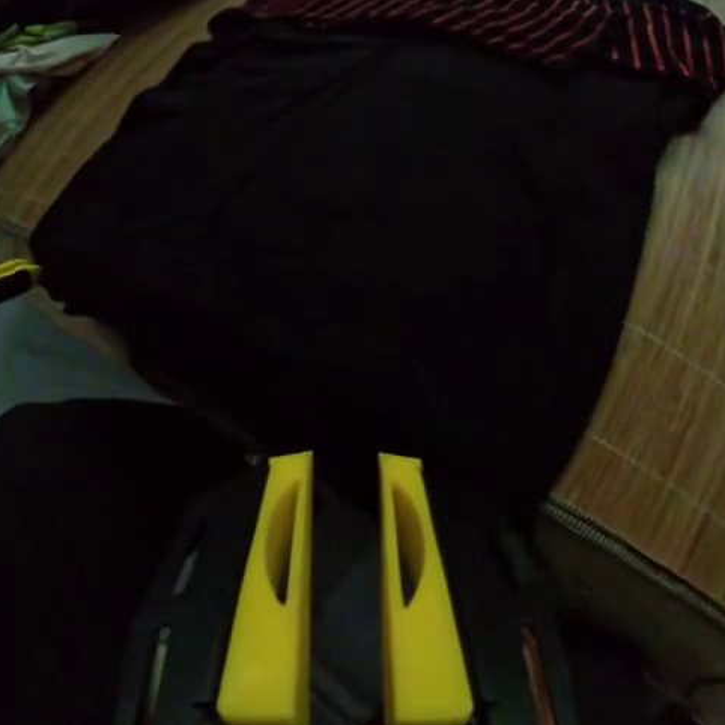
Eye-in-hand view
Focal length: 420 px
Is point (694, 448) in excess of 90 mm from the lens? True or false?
True.
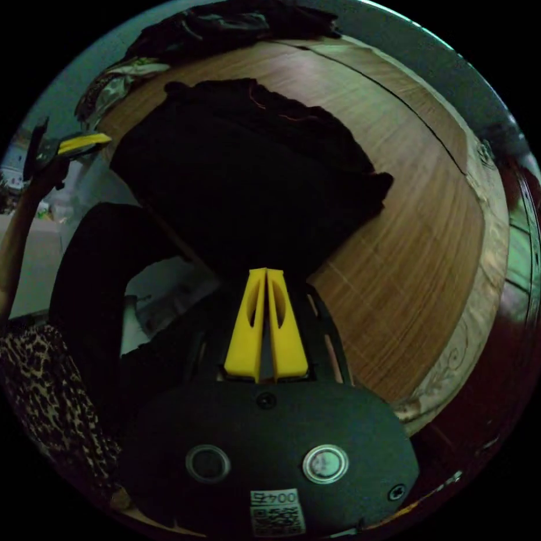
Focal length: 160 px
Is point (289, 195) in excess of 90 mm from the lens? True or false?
True.
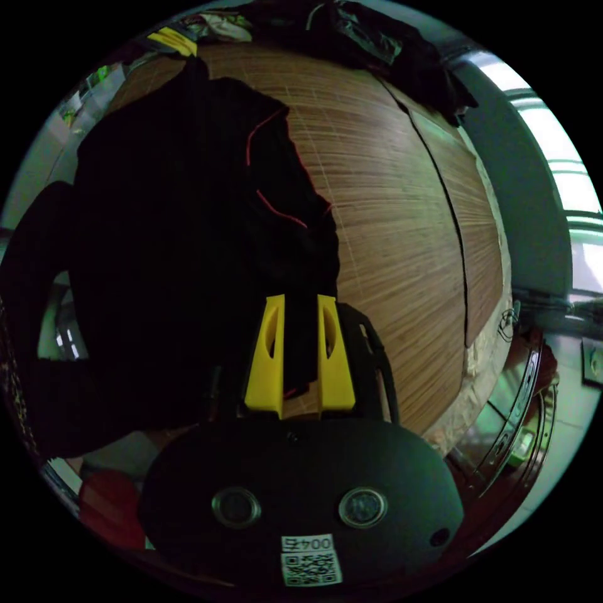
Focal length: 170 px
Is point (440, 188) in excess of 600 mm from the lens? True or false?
False.
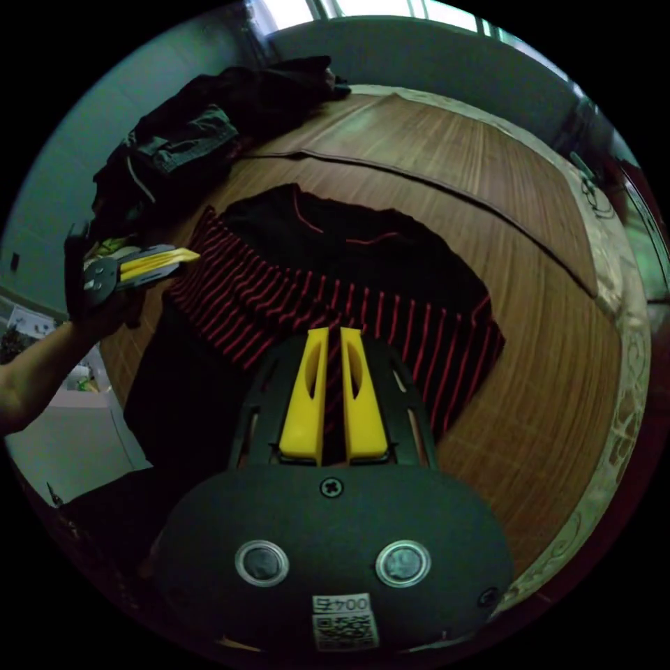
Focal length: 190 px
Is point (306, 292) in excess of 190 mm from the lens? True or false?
True.
